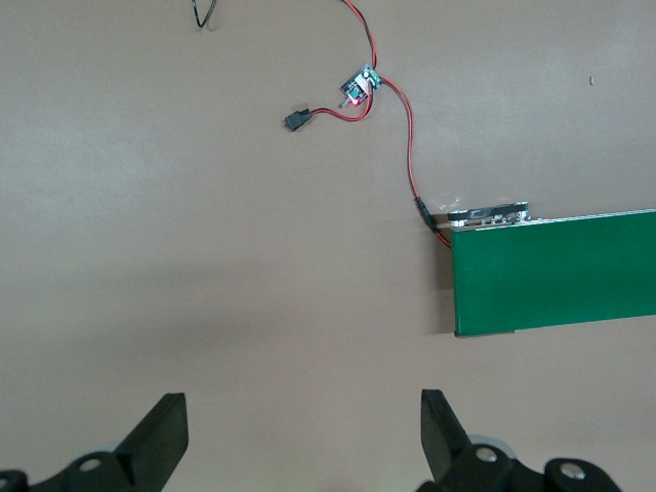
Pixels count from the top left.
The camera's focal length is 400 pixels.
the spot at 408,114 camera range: 0.57 metres
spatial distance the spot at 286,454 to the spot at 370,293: 0.31 metres
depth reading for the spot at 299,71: 0.56 metres
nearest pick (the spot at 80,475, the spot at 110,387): the spot at 80,475
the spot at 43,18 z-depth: 0.54 metres
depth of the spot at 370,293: 0.62 metres
